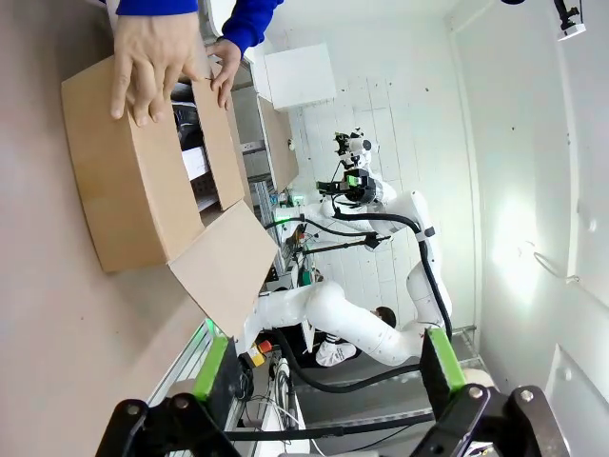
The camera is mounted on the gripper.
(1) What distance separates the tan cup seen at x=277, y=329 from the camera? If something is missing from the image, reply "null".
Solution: null
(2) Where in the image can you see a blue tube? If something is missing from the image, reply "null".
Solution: null
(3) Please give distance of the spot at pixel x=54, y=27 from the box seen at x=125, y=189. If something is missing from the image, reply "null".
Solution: 257 mm
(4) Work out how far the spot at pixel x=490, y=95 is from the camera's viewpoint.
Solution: 2436 mm
